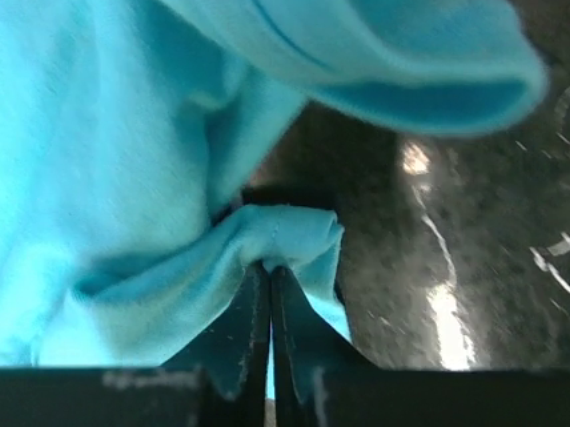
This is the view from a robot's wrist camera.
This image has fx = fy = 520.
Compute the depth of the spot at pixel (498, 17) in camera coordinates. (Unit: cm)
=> Roughly 10.0 cm.
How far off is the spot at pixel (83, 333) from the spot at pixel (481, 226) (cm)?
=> Around 11.0 cm, point to point.
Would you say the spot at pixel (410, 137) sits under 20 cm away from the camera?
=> Yep.
